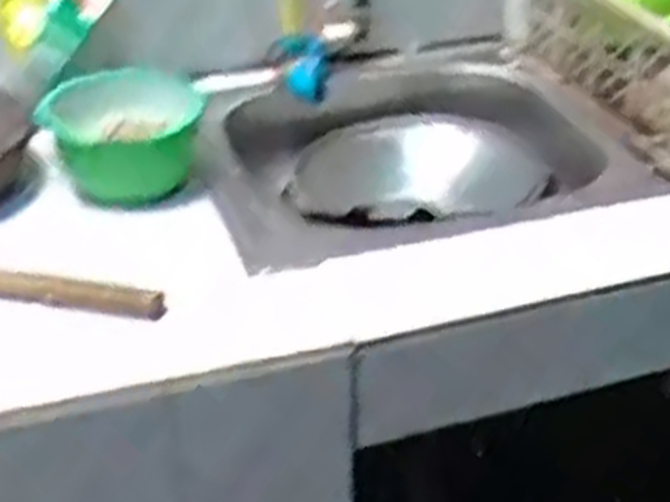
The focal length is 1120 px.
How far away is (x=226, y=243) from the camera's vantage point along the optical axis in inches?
37.07

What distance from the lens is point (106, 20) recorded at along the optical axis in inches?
45.53

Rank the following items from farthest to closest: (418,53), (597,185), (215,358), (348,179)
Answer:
(418,53) → (348,179) → (597,185) → (215,358)

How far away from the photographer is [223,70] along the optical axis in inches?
47.55

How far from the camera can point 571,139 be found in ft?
3.999

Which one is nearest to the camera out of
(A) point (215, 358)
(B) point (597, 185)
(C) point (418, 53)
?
(A) point (215, 358)

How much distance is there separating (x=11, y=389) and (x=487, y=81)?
2.170 feet

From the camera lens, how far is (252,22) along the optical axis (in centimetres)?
116.6

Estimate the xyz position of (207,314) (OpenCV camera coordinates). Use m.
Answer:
(-0.100, 0.050, 0.888)

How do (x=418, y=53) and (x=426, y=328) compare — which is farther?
(x=418, y=53)

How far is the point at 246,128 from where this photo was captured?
1212mm

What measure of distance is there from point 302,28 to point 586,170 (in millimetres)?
341

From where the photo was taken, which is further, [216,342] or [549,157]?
[549,157]

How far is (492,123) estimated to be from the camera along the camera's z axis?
125.3cm

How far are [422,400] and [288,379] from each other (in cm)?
11.9

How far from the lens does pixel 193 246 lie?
945 mm

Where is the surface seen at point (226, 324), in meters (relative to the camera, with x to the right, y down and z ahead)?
(-0.084, 0.057, 0.877)

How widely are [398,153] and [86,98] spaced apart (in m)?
0.344

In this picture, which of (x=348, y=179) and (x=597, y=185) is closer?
(x=597, y=185)

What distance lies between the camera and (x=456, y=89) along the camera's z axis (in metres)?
1.271

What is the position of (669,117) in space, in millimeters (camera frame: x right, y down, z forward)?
(323, -130, 1070)

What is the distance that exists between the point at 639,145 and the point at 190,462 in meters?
0.550

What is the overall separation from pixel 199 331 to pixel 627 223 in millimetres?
387
